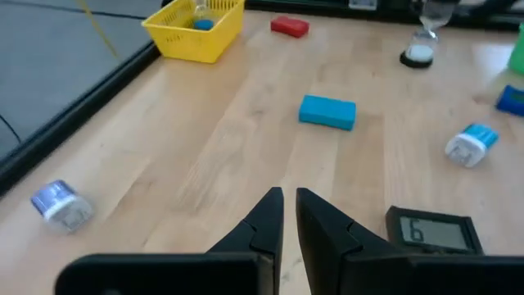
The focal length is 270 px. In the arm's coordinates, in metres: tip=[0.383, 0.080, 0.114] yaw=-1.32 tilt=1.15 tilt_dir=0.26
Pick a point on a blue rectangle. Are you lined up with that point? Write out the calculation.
Blue rectangle: at (328, 111)
Going straight down, the gripper lands at: (283, 292)
Error right in the picture ≈ 0.060 m
Error up in the picture ≈ 0.181 m
Picture right, in the arm's axes = (cos(yaw), sin(yaw)) = (cos(-1.32), sin(-1.32)) = (0.248, -0.969)
Picture up, in the arm's axes = (-sin(yaw), cos(yaw)) = (0.969, 0.248)
Move = error right · picture right + error up · picture up = 0.060 · (0.248, -0.969) + 0.181 · (0.969, 0.248) = (0.190, -0.013) m
Target = tip + move = (0.383, 0.080) + (0.190, -0.013) = (0.573, 0.067) m
Distance to move = √(0.190² + (-0.013)²) = 0.190 m
Lined up (within 0.02 m)? 0.190 ≥ 0.02, so no
